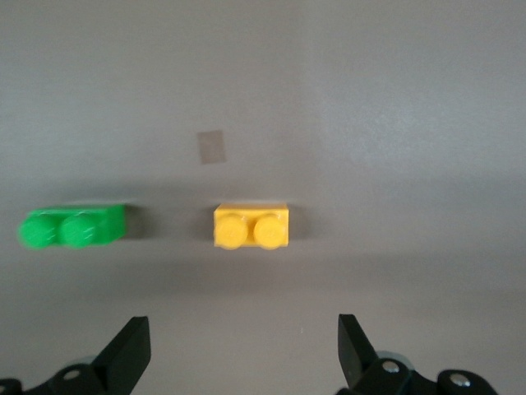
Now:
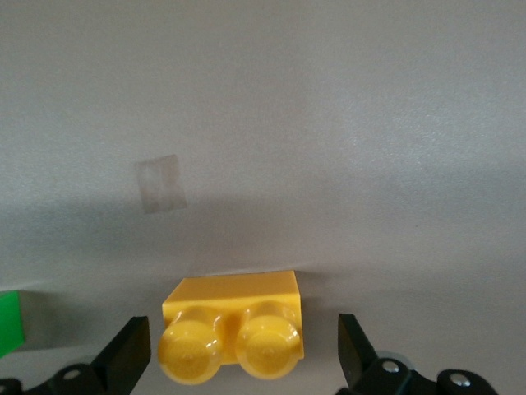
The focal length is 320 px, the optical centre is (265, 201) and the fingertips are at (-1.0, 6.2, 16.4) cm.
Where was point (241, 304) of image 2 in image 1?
[256, 213]
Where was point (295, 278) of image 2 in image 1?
[286, 206]
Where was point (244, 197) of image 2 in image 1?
[260, 158]
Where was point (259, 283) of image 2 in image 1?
[265, 206]
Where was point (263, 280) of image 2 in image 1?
[268, 206]
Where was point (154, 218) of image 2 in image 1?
[207, 166]
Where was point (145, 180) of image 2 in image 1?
[203, 144]
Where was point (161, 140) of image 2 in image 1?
[213, 120]
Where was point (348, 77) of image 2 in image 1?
[327, 91]
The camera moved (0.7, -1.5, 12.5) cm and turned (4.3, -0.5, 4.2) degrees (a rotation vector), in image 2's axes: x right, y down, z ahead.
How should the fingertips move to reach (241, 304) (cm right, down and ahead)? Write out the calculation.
In image 1: (256, 213)
Lens distortion: small
Without the rotation = (256, 213) rotated by (-4.3, 0.5, -4.2) degrees = (261, 238)
Disparity in y = 238 - 304 = -66 px
Pixels from centre = 238 - 201 = 37 px
Depth = (focal length × move down - pixels from centre × move ahead) / disparity = (320 × (-1.5) - 37 × 12.5) / (-66) = (-480 - 462.5) / (-66) = -942.5 / (-66) = 14.3 cm
Right of the camera = (x - centre x) × depth / focal length = (241 - 265) × 14.3 / 320 = -1.1 cm
Down from the camera = (y - centre y) × depth / focal length = (304 - 201) × 14.3 / 320 = 4.6 cm
Offset = (right, down, depth) - fingertips = (-1.1, 4.6, 14.3) - (-1.0, 6.2, 16.4) = (-0.1, -1.6, -2.1) cm
If I closed now, would that point be between the fingertips? maybe
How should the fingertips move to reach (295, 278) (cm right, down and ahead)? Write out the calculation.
In image 1: (286, 206)
Lens distortion: small
Without the rotation = (286, 206) rotated by (-4.3, 0.5, -4.2) degrees = (290, 228)
Disparity in y = 228 - 278 = -50 px
Pixels from centre = 228 - 201 = 27 px
Depth = (focal length × move down - pixels from centre × move ahead) / disparity = (320 × (-1.5) - 27 × 12.5) / (-50) = (-480 - 337.5) / (-50) = -817.5 / (-50) = 16.4 cm
Right of the camera = (x - centre x) × depth / focal length = (295 - 265) × 16.4 / 320 = 1.5 cm
Down from the camera = (y - centre y) × depth / focal length = (278 - 201) × 16.4 / 320 = 3.9 cm
Offset = (right, down, depth) - fingertips = (1.5, 3.9, 16.4) - (-1.0, 6.2, 16.4) = (2.5, -2.3, 0.0) cm
If I closed now, would that point be between the fingertips? no
